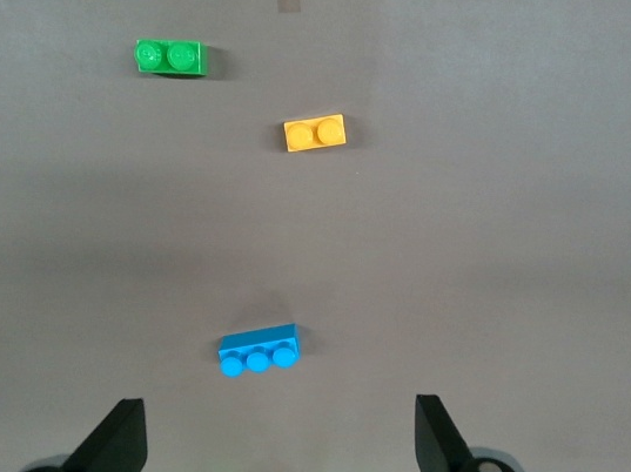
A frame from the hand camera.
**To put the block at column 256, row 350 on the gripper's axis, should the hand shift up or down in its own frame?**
down

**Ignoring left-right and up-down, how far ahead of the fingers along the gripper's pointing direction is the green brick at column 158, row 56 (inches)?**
11.7 in

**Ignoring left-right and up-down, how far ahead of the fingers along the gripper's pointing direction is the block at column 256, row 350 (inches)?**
14.5 in

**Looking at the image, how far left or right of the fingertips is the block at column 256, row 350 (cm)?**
5.6 cm to the left

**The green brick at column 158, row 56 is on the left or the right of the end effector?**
left

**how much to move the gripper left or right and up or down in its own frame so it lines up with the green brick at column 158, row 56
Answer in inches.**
5.5 in to the left, 8.2 in up

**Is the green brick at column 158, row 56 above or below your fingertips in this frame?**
above

